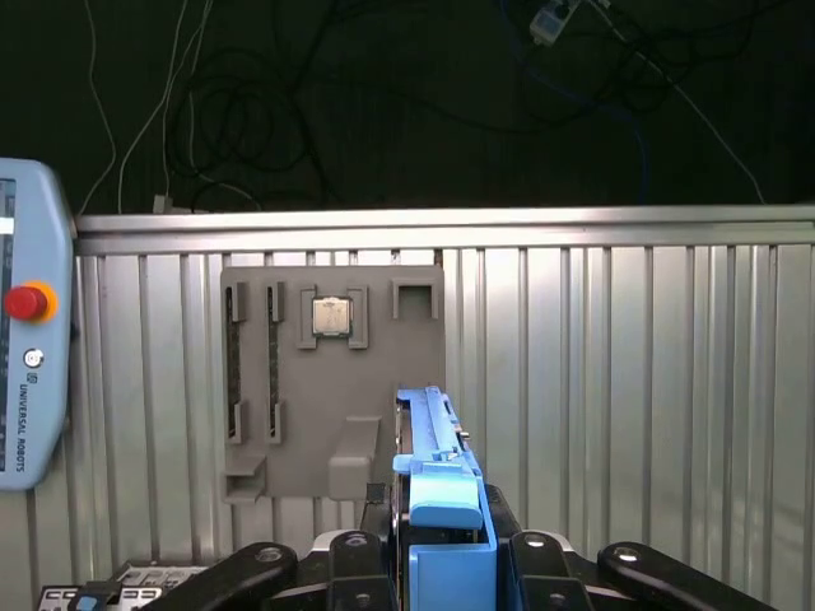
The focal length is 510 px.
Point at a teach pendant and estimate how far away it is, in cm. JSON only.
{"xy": [26, 382], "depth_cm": 44.1}
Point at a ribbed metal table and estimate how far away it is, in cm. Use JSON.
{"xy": [637, 382], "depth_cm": 48.1}
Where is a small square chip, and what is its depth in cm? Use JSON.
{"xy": [333, 316], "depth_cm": 45.6}
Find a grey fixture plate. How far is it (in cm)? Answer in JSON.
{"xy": [274, 420], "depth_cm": 45.5}
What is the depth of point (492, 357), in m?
0.479
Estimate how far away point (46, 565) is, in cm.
48.6
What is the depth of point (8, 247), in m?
0.437
